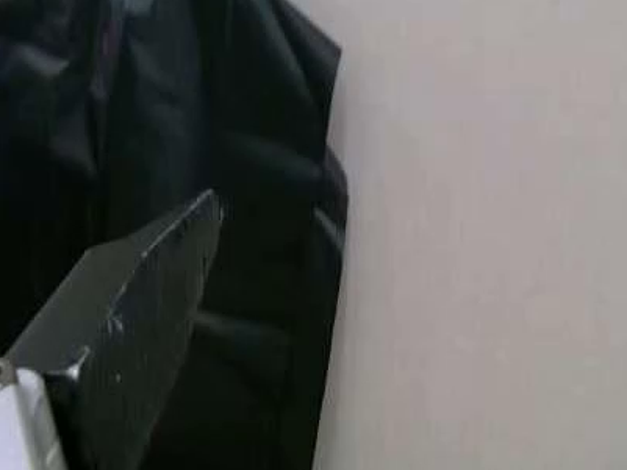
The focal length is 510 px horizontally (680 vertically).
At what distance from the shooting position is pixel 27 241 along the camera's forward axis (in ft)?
1.404

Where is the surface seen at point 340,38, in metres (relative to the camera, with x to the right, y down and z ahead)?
(0.020, -0.112, 0.383)

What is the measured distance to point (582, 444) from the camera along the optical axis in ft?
1.202

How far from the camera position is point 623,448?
0.359 m

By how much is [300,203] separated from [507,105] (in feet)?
0.527

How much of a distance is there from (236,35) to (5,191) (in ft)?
0.690

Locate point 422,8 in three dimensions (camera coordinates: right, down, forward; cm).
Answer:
(8.1, -12.6, 36.5)

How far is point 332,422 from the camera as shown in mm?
414

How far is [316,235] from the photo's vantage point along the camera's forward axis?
1.233 feet

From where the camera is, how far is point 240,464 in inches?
15.75

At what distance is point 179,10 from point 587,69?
29.1 centimetres

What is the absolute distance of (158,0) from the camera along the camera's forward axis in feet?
1.183

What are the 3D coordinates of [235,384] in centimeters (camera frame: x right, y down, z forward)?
(-5.7, 8.4, 39.6)

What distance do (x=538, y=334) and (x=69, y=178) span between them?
360 millimetres

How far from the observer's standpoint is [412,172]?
1.244ft

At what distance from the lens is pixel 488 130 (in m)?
0.361

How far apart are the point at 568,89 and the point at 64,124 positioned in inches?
14.55

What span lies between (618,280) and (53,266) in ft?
1.398
